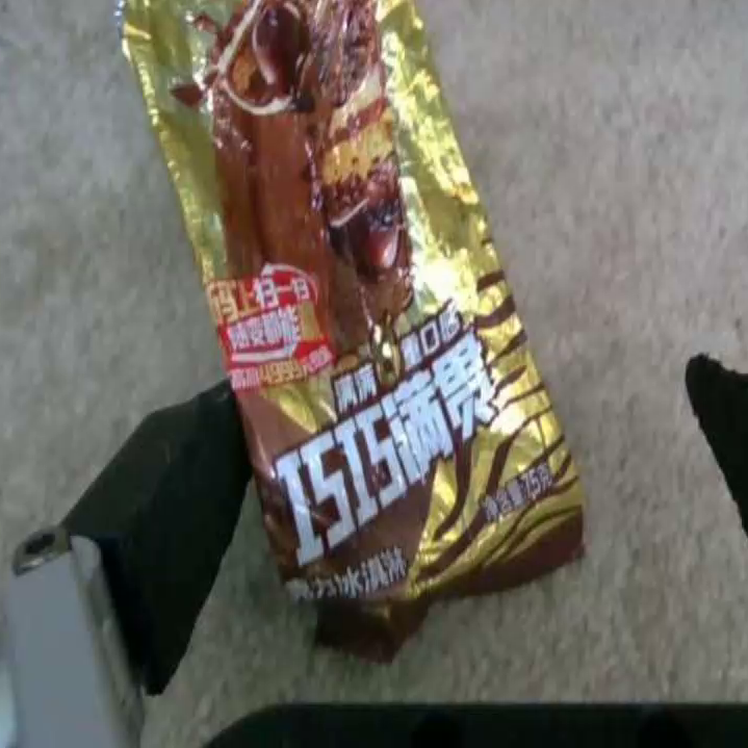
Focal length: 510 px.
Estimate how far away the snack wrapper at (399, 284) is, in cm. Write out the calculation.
True size ≈ 6.2 cm
Edges: (219, 338), (497, 256)
Size in pixels = √((497 - 219)² + (338 - 256)²) = 290 px
Distance from the camera = focal length · true size / size in pixels = 510 · 6.2 / 290 = 10.9 cm
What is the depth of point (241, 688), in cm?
10.3
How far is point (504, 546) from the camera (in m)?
0.109
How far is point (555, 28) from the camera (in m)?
0.154
